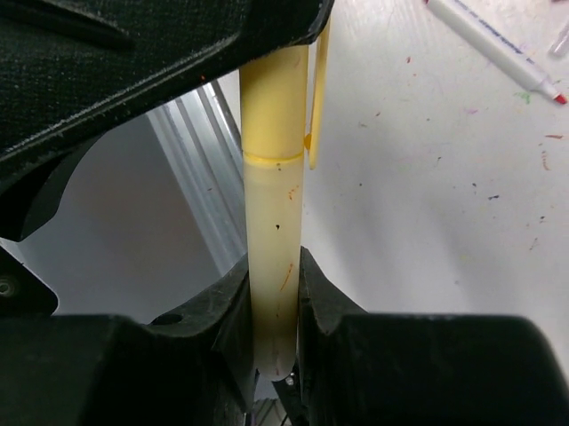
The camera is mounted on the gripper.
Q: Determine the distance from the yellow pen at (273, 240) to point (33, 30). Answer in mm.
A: 61 mm.
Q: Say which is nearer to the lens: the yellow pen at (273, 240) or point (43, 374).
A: Point (43, 374).
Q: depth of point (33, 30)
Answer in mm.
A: 56 mm.
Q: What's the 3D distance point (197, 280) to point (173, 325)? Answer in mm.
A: 359 mm.
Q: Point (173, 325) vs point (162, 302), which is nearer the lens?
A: Point (173, 325).
